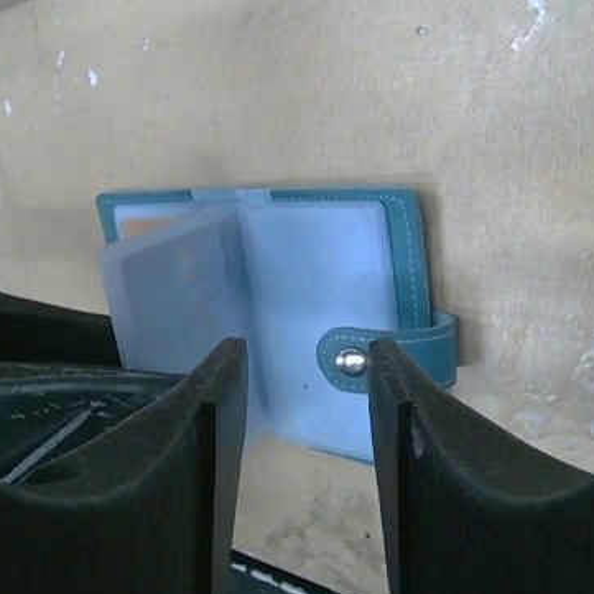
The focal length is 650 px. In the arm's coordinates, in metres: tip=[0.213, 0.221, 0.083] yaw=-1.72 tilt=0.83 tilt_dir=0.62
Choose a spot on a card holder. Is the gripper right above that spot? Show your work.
Card holder: at (306, 273)
Where the gripper would land: (446, 273)
Error right in the image: about -0.048 m
Error up in the image: about -0.006 m
Image right, in the arm's axes = (cos(yaw), sin(yaw)) = (cos(-1.72), sin(-1.72)) = (-0.149, -0.989)
Image up, in the arm's axes = (-sin(yaw), cos(yaw)) = (0.989, -0.149)
Move = error right * image right + error up * image up = -0.048 * (-0.149, -0.989) + (-0.006) * (0.989, -0.149) = (0.001, 0.048) m
New position = tip + move = (0.213, 0.221) + (0.001, 0.048) = (0.214, 0.269) m
Length of the move = sqrt(0.001^2 + 0.048^2) = 0.048 m
Lined up (within 0.02 m)? 0.048 >= 0.02, so no
